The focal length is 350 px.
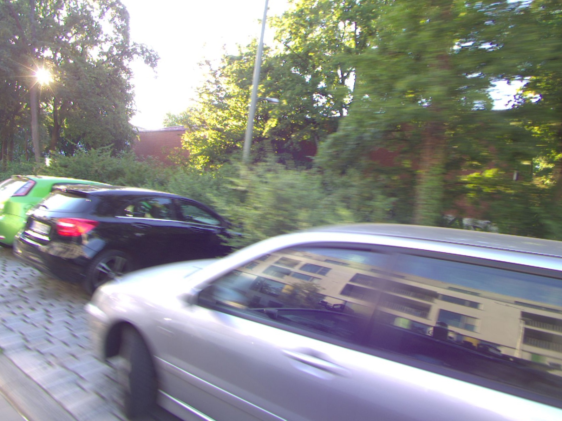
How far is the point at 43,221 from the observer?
4.53 meters

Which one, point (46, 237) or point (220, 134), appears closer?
point (46, 237)

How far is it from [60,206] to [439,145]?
530cm

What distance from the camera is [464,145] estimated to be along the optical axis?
15.6 ft

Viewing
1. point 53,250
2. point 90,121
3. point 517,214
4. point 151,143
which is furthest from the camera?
point 151,143

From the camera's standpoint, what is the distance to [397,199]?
257 inches

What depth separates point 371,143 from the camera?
19.4 feet

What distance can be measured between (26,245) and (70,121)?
1673 cm

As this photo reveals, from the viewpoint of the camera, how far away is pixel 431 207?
16.7 feet

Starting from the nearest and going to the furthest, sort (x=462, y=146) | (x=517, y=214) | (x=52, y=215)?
(x=52, y=215), (x=462, y=146), (x=517, y=214)

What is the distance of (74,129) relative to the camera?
2204cm

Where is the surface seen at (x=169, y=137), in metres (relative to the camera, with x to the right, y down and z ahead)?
(-12.53, -7.93, 39.31)

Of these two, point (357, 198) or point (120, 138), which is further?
point (120, 138)

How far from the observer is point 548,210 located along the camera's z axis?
5307 mm

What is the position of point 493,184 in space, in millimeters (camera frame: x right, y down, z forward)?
(4256, -508, 6901)

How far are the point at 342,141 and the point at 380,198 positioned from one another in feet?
4.40

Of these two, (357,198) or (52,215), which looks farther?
(357,198)

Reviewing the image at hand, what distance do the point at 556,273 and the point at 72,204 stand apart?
5.02m

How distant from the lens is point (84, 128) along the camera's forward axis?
726 inches

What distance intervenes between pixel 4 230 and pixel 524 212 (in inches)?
338

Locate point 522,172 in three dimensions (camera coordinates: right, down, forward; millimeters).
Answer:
(5676, -863, 8077)

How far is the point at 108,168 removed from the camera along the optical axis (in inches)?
487

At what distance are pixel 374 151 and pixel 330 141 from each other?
1.26 m
